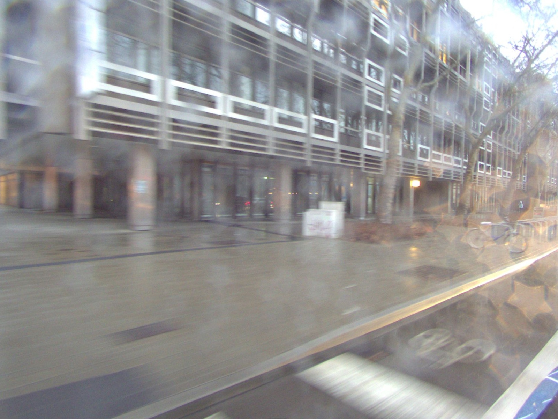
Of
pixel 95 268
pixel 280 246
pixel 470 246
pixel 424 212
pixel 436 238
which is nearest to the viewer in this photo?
pixel 95 268

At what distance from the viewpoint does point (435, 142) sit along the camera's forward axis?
30773mm

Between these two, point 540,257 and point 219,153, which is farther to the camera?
point 219,153

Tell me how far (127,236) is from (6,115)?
6.11 m

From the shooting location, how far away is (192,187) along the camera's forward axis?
1757 cm

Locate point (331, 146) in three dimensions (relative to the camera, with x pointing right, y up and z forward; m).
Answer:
(2.77, 3.22, 18.19)

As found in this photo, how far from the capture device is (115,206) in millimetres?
25427

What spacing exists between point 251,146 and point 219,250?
782 cm

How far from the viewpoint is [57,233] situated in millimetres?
11480

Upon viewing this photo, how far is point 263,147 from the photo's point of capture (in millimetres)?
16168

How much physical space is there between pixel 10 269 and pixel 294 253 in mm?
5795

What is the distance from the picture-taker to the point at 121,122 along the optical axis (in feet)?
35.3

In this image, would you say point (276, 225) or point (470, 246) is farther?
point (276, 225)

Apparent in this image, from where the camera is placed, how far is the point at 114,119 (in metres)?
10.7

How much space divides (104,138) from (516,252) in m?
13.8

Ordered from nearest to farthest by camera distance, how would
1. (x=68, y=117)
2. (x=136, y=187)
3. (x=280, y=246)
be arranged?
(x=280, y=246)
(x=68, y=117)
(x=136, y=187)

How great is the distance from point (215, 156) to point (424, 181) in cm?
2524

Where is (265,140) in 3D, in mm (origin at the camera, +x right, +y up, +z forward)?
(-629, 3103, 16123)

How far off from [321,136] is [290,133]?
232cm

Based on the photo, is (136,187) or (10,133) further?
(10,133)

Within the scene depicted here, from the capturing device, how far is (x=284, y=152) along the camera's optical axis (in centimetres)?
1594

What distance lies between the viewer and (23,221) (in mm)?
16200

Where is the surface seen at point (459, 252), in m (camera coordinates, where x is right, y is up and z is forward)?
(5.15, -1.19, 9.86)
